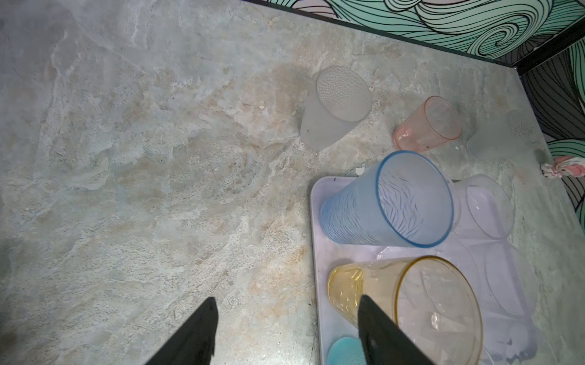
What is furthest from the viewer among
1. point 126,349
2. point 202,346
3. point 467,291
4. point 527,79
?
point 527,79

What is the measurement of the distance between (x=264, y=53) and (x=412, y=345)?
41.1 centimetres

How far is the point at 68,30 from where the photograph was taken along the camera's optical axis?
11.24 inches

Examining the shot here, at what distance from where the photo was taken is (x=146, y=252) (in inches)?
9.46

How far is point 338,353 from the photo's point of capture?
0.257m

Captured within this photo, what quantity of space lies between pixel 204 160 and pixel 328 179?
7.20 inches

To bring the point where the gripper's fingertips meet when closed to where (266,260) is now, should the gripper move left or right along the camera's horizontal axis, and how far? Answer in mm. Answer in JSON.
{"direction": "left", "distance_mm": 29}

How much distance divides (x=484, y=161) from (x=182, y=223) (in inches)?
23.28

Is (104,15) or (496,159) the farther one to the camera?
(496,159)

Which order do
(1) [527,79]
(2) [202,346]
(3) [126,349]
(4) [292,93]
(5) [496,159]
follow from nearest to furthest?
(2) [202,346] → (3) [126,349] → (4) [292,93] → (5) [496,159] → (1) [527,79]

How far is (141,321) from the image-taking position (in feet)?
0.731

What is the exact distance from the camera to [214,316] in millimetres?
89

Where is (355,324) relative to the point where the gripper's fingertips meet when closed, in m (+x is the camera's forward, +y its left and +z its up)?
(0.128, -0.073, -0.088)

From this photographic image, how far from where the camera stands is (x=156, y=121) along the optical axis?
28.4 centimetres

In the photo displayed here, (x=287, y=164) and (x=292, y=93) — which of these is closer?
(x=287, y=164)

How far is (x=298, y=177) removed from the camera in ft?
1.041

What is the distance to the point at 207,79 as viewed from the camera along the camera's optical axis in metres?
0.321

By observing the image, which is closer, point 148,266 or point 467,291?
point 467,291

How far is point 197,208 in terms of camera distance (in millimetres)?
268

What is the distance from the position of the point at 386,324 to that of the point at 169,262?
247 mm

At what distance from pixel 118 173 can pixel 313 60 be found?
1.176 ft

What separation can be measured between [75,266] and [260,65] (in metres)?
0.358

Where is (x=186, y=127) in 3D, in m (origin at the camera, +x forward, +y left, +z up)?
(0.292, 0.145, 0.079)

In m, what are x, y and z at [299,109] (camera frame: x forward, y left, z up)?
(0.352, -0.018, 0.125)

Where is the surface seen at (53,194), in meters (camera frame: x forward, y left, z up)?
(0.232, 0.266, -0.007)

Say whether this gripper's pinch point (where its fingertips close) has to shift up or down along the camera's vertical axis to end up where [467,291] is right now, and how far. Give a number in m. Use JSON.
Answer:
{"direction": "down", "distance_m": 0.030}

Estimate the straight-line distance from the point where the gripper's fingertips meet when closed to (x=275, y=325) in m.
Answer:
0.195
